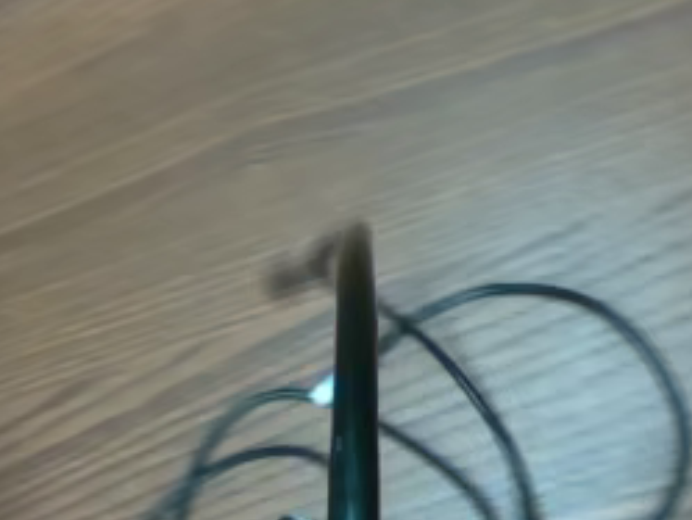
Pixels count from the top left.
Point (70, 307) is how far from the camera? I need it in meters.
The depth is 0.482 m.
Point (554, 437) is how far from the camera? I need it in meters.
The depth is 0.396 m.
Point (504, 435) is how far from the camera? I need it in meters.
The depth is 0.402 m.
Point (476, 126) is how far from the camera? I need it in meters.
The depth is 0.438 m.
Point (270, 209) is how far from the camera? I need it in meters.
The depth is 0.460 m.
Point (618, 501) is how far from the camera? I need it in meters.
The depth is 0.382 m.
